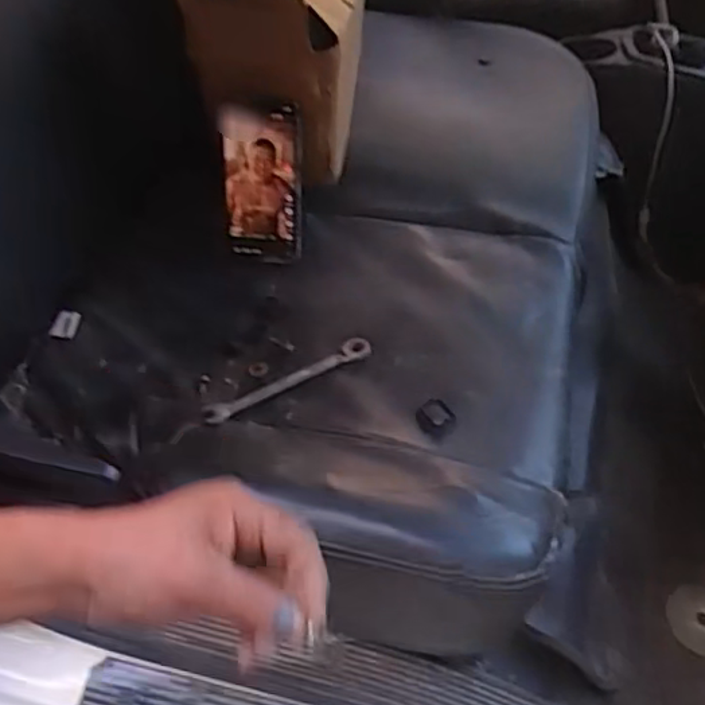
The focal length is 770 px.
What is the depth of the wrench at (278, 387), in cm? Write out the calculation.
Opposite edges: (202, 419), (369, 343)
Real size across the line of sight ~ 16.2 cm
Size in pixels = sqrt((369 - 202)**2 + (419 - 343)**2) = 183 px
Depth = focal length * real size / size in pixels = 770 * 16.2 / 183 = 68.2 cm
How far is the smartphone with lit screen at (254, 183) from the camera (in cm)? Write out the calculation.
Opposite edges: (260, 110), (266, 261)
Real size across the line of sight ~ 14.9 cm
Size in pixels = sqrt((266 - 260)**2 + (261 - 110)**2) = 151 px
Depth = focal length * real size / size in pixels = 770 * 14.9 / 151 = 76.0 cm
